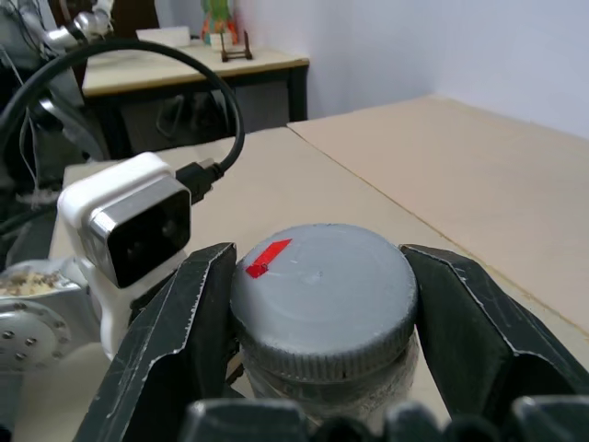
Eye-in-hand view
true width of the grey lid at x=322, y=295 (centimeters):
4.3
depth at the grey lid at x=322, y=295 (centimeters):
8.6
